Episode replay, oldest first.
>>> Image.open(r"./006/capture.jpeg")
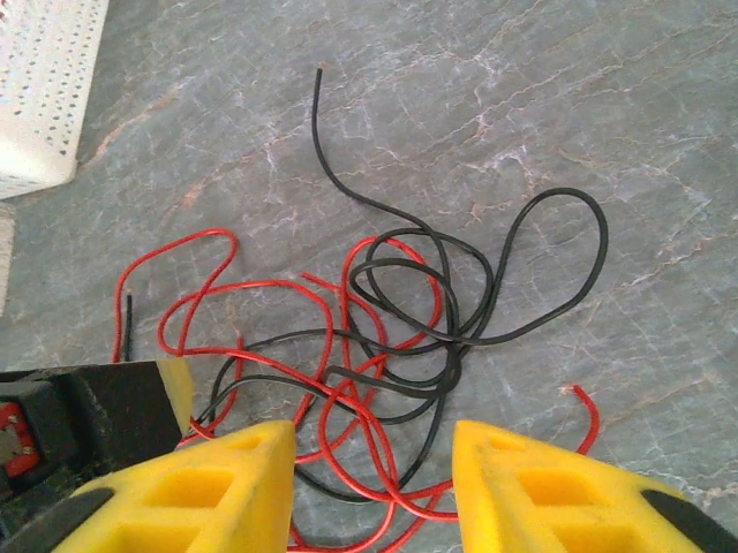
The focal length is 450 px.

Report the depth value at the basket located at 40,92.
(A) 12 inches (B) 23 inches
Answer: A
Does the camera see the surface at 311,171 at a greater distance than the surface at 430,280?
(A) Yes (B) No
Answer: A
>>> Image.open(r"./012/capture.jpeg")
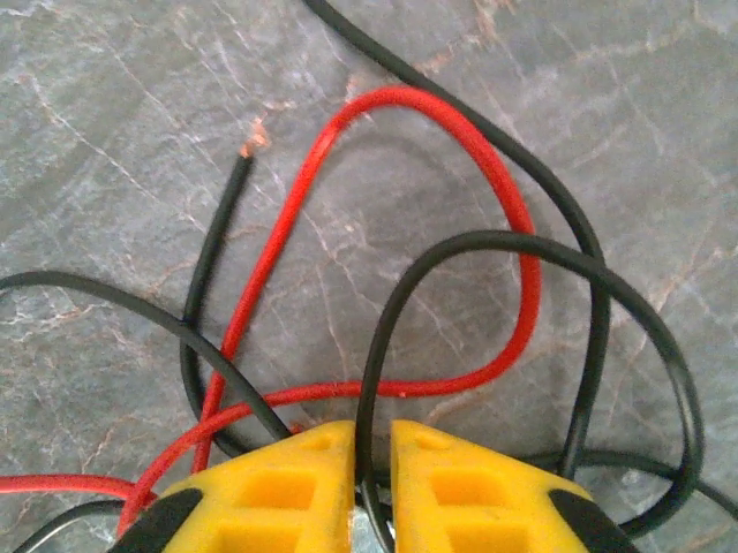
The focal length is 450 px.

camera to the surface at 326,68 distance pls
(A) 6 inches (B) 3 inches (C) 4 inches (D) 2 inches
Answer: C
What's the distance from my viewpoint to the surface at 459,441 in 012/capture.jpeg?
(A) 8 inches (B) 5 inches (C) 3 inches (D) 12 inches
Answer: C
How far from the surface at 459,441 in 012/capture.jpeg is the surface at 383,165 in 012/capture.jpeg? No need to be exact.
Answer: 2 inches
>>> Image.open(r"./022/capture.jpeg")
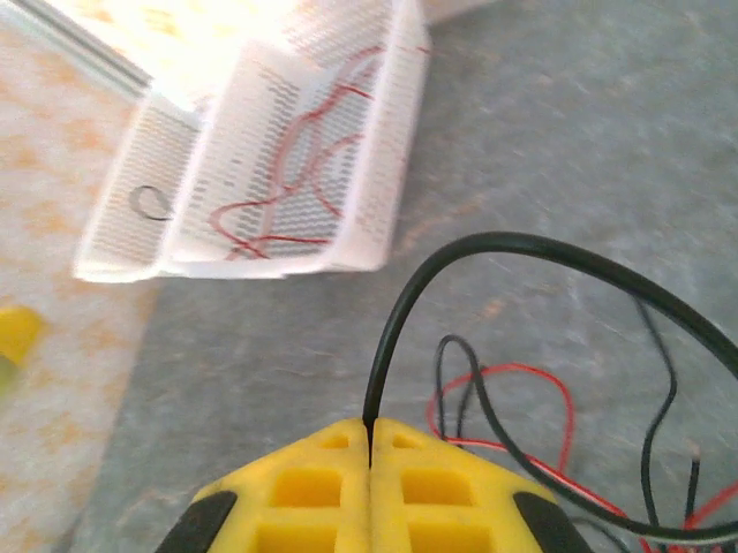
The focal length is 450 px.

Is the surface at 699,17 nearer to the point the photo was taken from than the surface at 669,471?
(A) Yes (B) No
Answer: B
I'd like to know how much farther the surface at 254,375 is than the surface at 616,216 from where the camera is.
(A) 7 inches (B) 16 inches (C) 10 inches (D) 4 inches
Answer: A
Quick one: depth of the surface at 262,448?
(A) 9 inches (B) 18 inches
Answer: B
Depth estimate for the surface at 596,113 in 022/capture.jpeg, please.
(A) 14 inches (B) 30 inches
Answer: A
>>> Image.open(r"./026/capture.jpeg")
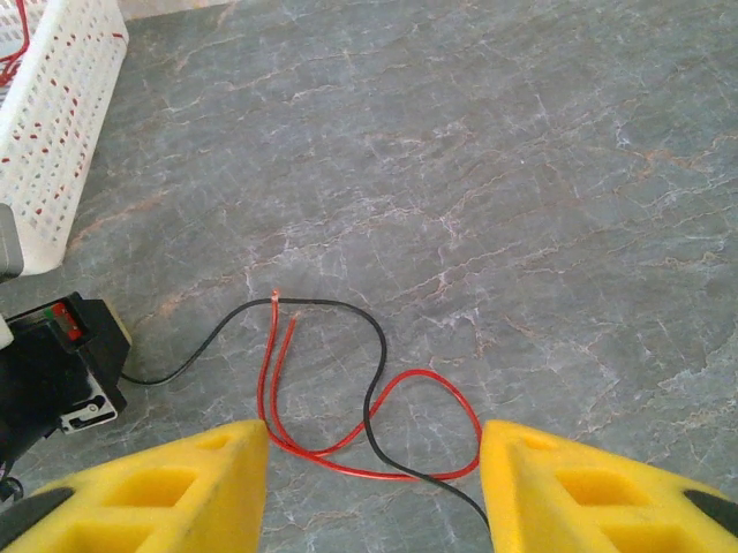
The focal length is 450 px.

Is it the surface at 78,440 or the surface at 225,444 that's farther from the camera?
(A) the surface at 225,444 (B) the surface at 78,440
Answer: B
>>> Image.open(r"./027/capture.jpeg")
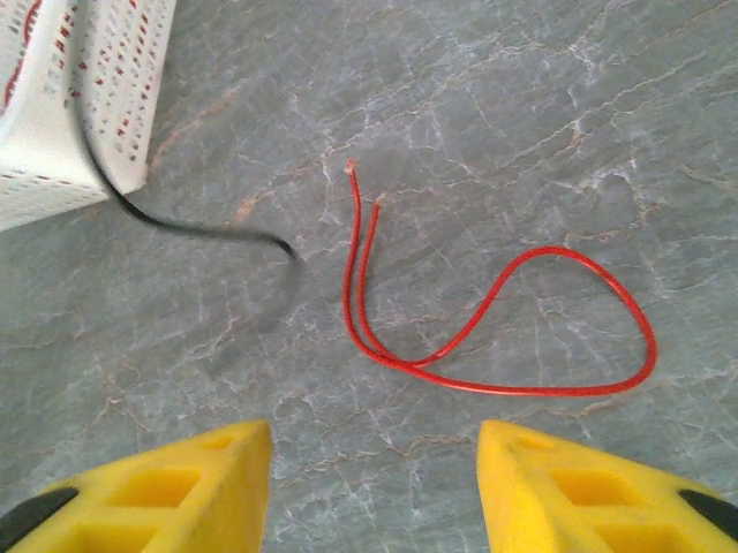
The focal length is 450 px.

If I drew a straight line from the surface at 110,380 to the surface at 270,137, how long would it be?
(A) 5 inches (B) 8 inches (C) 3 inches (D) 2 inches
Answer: B
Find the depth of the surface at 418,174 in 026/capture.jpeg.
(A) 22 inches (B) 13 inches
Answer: B
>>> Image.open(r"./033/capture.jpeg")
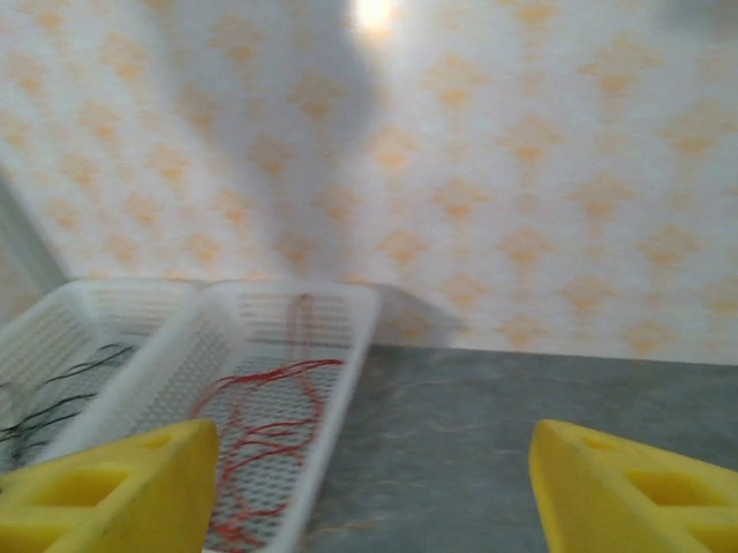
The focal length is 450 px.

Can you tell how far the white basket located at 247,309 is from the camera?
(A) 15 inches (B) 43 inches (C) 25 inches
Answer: C
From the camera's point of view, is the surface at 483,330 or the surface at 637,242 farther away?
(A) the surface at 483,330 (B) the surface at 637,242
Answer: A
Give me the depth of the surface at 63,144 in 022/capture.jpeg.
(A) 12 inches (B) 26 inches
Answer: B
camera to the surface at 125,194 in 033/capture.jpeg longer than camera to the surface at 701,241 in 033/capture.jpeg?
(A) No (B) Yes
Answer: B
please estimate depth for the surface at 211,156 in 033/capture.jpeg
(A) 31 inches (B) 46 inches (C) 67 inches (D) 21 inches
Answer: D
